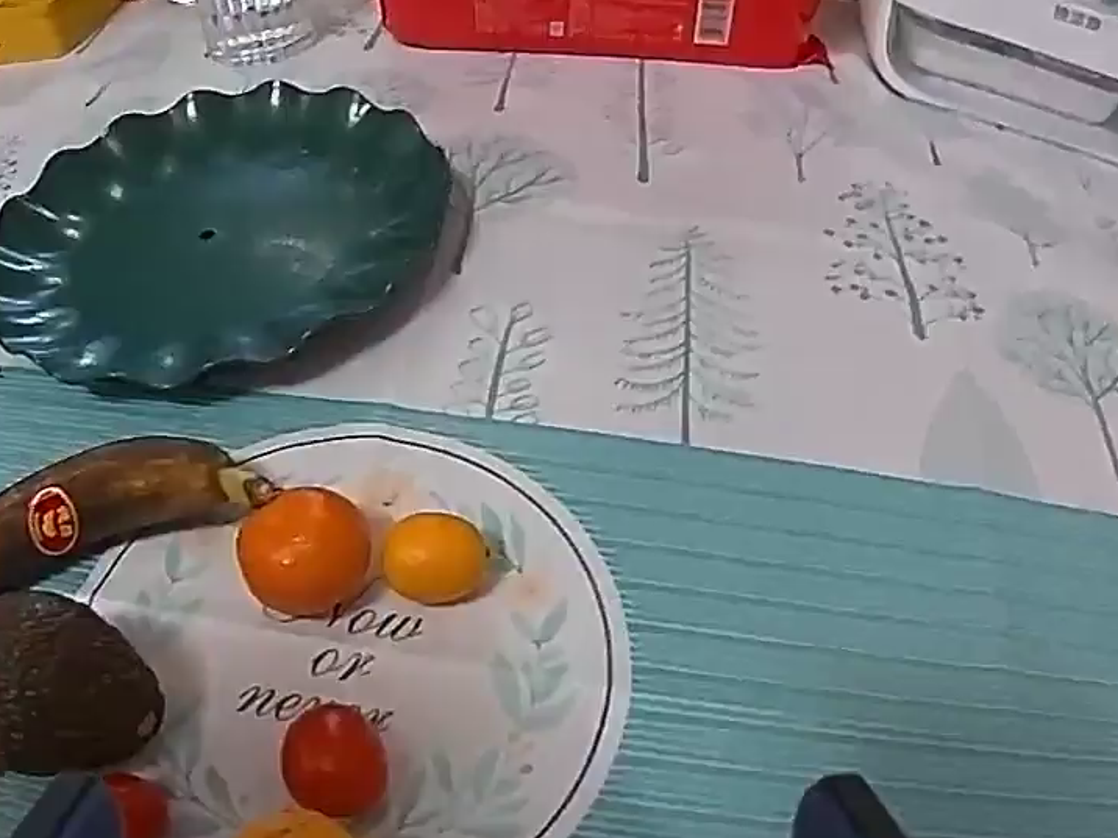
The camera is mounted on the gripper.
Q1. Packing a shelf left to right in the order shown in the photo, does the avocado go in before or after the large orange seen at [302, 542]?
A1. Before

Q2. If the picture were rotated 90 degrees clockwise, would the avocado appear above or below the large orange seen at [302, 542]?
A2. Above

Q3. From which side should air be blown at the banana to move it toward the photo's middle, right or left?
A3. Left

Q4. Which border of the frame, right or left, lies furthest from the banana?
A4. Right

